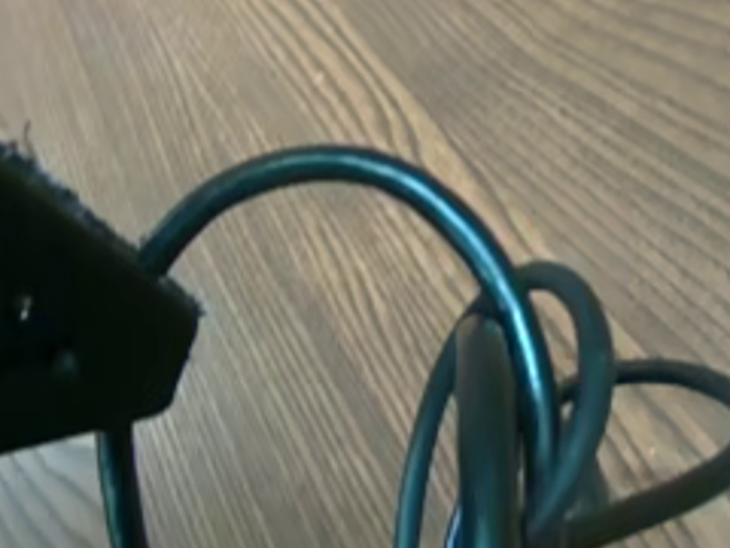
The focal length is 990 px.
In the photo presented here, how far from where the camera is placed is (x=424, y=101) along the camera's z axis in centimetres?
37.1

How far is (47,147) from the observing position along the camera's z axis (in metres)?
0.477

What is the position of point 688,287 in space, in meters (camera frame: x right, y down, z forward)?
(0.093, 0.004, 0.279)

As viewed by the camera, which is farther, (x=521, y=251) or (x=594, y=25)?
(x=594, y=25)

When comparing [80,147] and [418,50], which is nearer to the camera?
[418,50]

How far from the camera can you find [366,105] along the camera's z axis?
385 mm

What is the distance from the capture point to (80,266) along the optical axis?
0.111 meters

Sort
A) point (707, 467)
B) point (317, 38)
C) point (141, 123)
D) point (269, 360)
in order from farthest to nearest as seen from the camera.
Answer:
1. point (141, 123)
2. point (317, 38)
3. point (269, 360)
4. point (707, 467)

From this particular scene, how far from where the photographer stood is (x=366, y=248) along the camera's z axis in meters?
0.347

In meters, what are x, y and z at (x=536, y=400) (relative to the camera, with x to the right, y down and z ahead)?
(0.019, 0.014, 0.107)

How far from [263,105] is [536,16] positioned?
119 millimetres

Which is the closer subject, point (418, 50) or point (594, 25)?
point (594, 25)

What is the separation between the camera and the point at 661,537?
24.7 centimetres

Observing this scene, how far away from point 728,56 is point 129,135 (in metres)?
0.260

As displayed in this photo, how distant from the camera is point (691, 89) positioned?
0.315 metres

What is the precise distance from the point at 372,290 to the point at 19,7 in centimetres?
33.0

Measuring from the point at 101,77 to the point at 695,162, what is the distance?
0.298 meters

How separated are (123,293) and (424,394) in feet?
0.567

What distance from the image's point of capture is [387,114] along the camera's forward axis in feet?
1.233

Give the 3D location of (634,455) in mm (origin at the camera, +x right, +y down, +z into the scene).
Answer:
(73, 49, 262)

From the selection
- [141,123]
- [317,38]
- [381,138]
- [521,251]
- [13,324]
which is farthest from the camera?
[141,123]

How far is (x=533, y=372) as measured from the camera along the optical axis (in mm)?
108

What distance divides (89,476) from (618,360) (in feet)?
0.636
